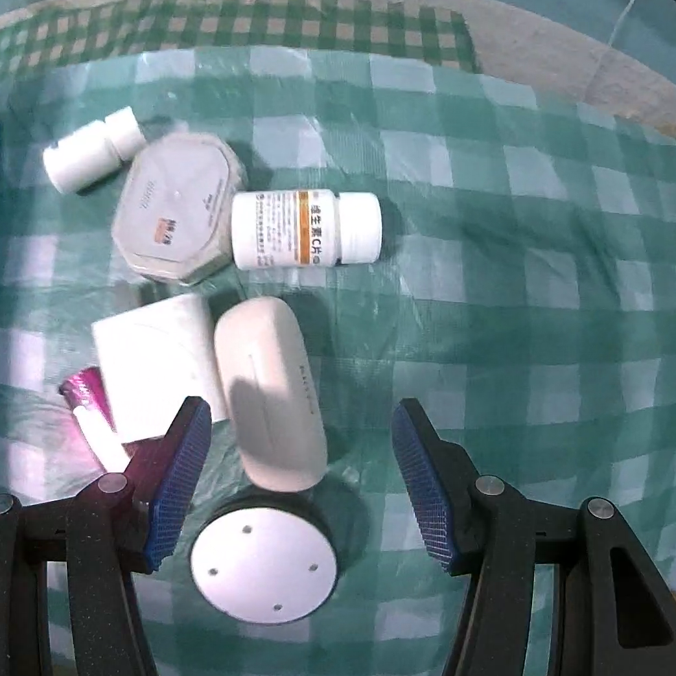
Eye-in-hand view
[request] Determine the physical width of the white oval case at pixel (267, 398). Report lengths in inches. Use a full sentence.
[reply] A grasp on the white oval case at pixel (267, 398) requires a jaw opening of about 1.3 in.
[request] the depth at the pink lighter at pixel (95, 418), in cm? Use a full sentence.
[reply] The pink lighter at pixel (95, 418) sits 15.3 cm from the camera.
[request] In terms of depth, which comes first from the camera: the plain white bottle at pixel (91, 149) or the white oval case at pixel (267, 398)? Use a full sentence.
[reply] Of the two, the plain white bottle at pixel (91, 149) and the white oval case at pixel (267, 398), the one nearest the camera is the white oval case.
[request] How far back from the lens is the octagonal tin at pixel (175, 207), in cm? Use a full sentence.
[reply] Relative to the camera, the octagonal tin at pixel (175, 207) sits at a depth of 15.7 cm.
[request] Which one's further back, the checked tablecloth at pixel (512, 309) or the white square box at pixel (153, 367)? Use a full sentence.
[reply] Of the checked tablecloth at pixel (512, 309) and the white square box at pixel (153, 367), the one with the larger depth is the checked tablecloth.
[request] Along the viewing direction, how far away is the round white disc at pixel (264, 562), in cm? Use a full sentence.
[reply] The distance between the lens and the round white disc at pixel (264, 562) is 13.0 cm.
